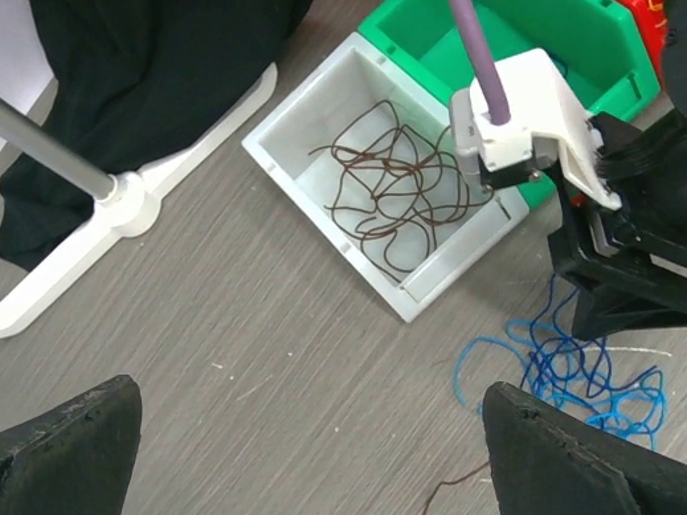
The gripper tips — how far from the green box at x=581, y=27? Measure in cm. Round it.

38 cm

Lateral offset, tool tip to the white bin at x=355, y=80? Measure in cm. Round it.

3 cm right

What's the depth of the white bin at x=355, y=80 in this frame? Measure in cm. Round it.

44 cm

